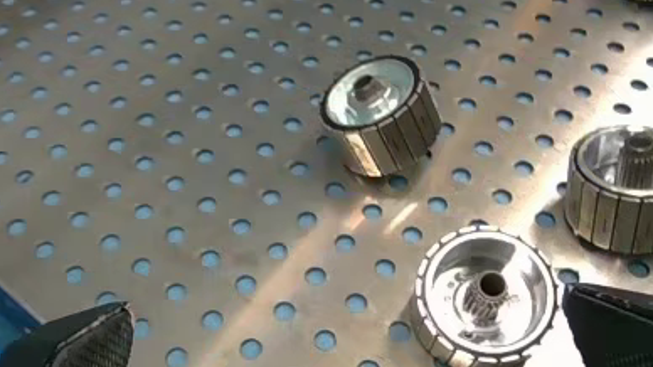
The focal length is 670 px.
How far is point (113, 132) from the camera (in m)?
0.282
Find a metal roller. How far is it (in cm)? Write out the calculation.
Position in the image: (637, 177)
Endpoints: (631, 252), (641, 128)
Apparent size = √((641 - 631)² + (252 - 128)²) = 124 px
Actual size ≈ 3.9 cm
Depth = focal length · actual size / apparent size = 670 · 3.9 / 124 = 21.1 cm
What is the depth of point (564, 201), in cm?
23.4
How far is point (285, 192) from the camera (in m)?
0.249
